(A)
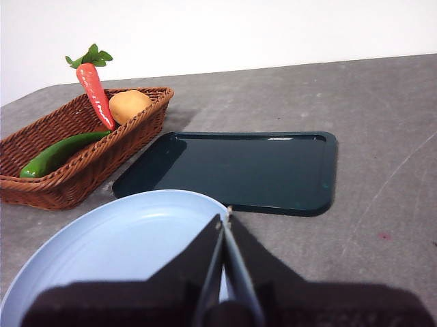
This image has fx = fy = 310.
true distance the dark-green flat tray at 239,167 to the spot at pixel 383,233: 18 centimeters.
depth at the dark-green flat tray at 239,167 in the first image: 39 centimeters.
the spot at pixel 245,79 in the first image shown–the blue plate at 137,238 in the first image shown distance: 48 centimeters.
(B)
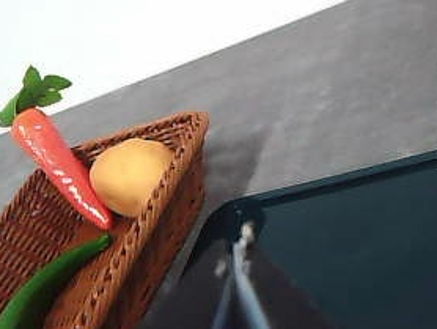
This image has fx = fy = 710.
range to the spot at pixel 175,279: 52 centimeters.
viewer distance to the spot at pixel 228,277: 11 centimeters.
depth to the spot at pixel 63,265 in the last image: 55 centimeters.
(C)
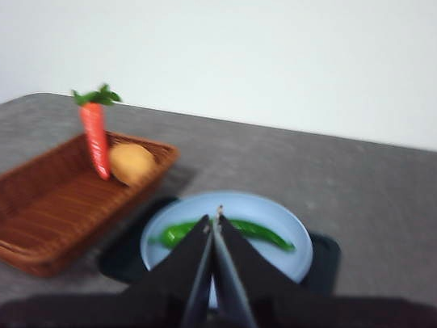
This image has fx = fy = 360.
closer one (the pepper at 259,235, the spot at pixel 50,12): The pepper at 259,235.
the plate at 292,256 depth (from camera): 44 centimeters.
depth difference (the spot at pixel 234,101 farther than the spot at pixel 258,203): 30 centimeters.
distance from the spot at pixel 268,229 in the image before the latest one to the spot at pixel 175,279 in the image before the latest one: 8 centimeters.
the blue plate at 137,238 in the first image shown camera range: 32 centimeters.
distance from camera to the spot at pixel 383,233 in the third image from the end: 27 centimeters.
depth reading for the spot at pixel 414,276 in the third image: 43 centimeters.
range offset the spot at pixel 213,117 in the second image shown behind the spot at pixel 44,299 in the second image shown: 18 centimeters.
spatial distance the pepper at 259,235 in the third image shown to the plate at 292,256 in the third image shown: 5 centimeters.
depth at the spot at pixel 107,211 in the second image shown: 60 centimeters.
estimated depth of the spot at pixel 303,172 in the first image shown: 36 centimeters.
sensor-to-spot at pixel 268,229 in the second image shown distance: 50 centimeters.
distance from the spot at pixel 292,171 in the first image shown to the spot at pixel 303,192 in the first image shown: 4 centimeters.
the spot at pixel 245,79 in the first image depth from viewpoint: 69 centimeters.
